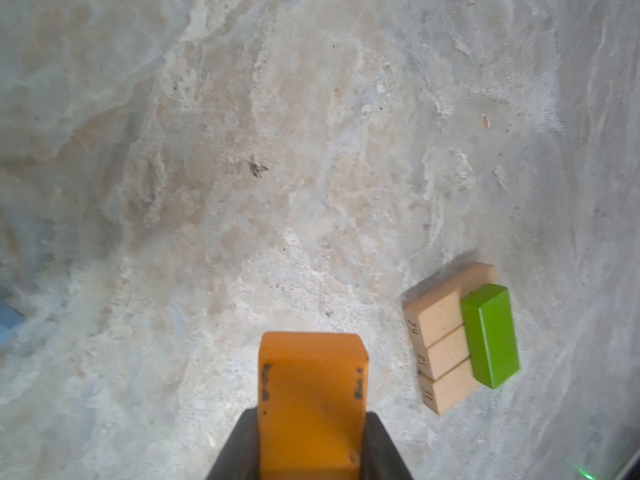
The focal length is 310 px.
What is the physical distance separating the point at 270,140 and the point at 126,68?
0.071 metres

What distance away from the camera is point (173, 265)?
0.151 m

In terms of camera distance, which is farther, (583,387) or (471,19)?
(583,387)

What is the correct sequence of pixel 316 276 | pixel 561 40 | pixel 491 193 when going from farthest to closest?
pixel 561 40 > pixel 491 193 > pixel 316 276

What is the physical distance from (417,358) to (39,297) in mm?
220

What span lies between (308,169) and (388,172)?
5.6 centimetres

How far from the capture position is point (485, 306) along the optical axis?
210mm

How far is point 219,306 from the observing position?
0.534 ft

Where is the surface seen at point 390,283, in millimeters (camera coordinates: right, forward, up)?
(46, 211, -28)

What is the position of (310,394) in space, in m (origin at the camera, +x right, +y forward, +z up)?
(-0.003, 0.080, -0.037)

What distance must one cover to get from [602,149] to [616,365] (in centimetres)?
21.8

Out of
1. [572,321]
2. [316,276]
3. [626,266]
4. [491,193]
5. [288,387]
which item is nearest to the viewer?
[288,387]

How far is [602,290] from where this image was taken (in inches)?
12.95

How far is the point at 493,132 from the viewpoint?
24.3 centimetres

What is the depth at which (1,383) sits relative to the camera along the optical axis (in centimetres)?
12.5

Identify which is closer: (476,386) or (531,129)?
(476,386)

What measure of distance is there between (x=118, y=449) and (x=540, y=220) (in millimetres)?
331

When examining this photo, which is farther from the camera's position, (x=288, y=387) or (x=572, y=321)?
(x=572, y=321)

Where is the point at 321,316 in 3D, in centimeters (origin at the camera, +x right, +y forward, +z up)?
(0.0, 19.0, -4.4)

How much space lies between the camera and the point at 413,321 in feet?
0.700

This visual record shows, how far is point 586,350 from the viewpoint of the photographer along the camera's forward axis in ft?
1.069

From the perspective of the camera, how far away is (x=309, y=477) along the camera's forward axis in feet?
0.270

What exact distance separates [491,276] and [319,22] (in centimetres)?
19.4
